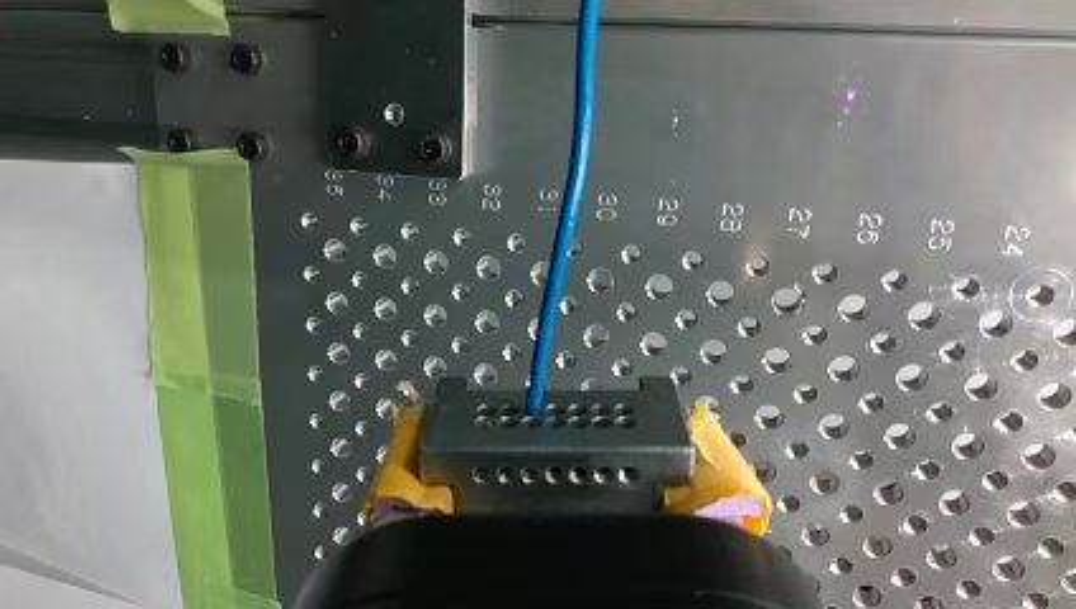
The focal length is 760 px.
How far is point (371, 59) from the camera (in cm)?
25.5
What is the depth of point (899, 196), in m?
0.227
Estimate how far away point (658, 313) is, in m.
0.256
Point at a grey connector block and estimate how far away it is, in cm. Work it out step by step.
Position in the image: (559, 430)
Edges: (419, 443), (694, 446)
Apparent size = √((694 − 419)² + (446 − 443)²) = 275 px
Real size ≈ 4.1 cm
Depth = focal length × real size / apparent size = 760 × 4.1 / 275 = 11.3 cm
